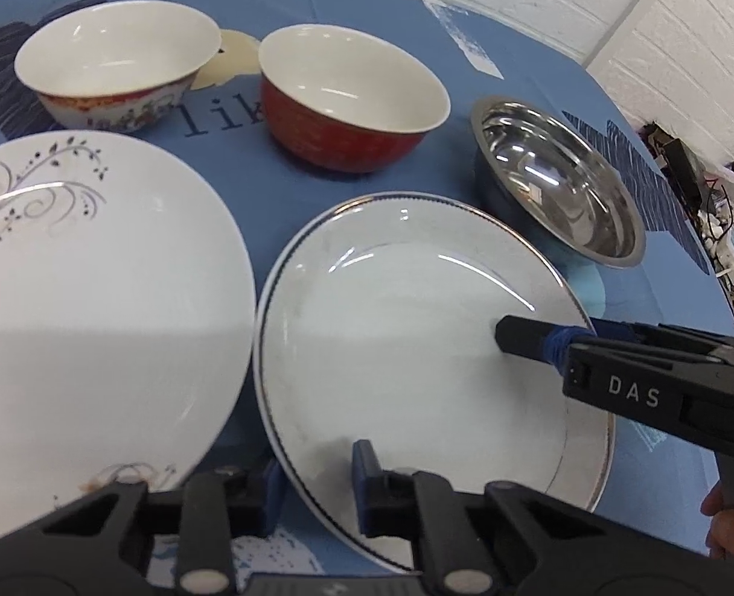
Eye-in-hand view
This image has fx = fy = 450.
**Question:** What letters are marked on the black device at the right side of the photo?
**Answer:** The letters DAS

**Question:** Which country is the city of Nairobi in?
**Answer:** Nairobi is in Kenya.

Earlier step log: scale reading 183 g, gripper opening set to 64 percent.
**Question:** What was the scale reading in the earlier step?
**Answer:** The scale reading was 183 g.

**Question:** Give the depth of the flowered plate at 47,327 relative to the camera.
**Answer:** Depth: 150 mm.

**Question:** Between the flowered plate at 47,327 and the small flowered bowl at 117,71, how far is it?
**Answer:** About 168 mm.

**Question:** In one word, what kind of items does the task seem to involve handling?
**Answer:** Dishes

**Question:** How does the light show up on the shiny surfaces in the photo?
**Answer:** As bright white reflections

